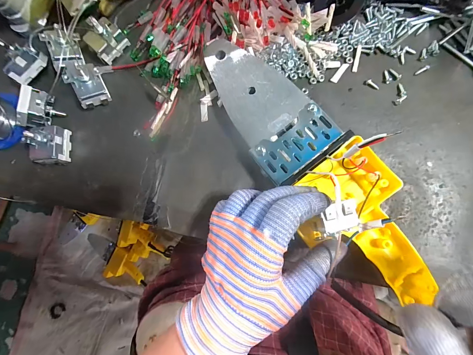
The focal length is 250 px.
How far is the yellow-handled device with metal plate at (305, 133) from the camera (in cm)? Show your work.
Edge pixels: (205, 62), (433, 277)
Real size ≈ 28.9 cm
Size in the image = sqrt((433 - 205)^2 + (277 - 62)^2) = 313 px
Distance from the camera = focal length * real size / size in the image = 250 * 28.9 / 313 = 23.1 cm
